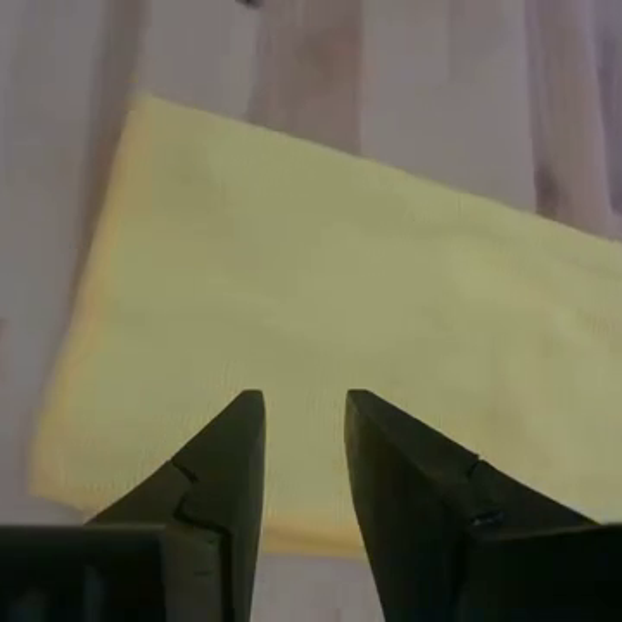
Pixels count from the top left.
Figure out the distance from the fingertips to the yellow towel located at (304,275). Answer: 0.103 m
